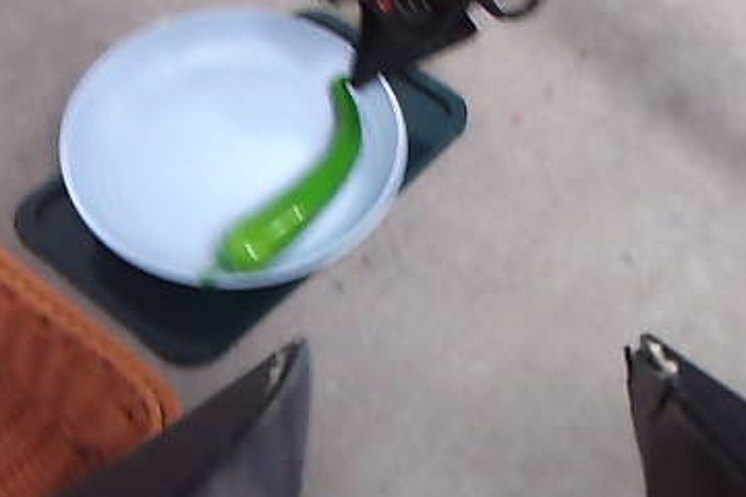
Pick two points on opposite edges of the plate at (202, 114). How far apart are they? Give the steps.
Real span: about 21.1 cm
Opposite edges: (61, 148), (405, 148)
Span in pixels = 405 - 61 = 344 px
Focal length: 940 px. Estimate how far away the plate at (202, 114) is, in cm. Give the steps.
Depth = focal length * real span / span in pixels = 940 * 21.1 / 344 = 57.7 cm
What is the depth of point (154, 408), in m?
0.444
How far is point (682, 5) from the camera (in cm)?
75.9
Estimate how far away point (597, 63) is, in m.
0.708
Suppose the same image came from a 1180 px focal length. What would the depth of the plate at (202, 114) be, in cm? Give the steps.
Depth = focal length * real span / span in pixels = 1180 * 21.1 / 344 = 72.4 cm
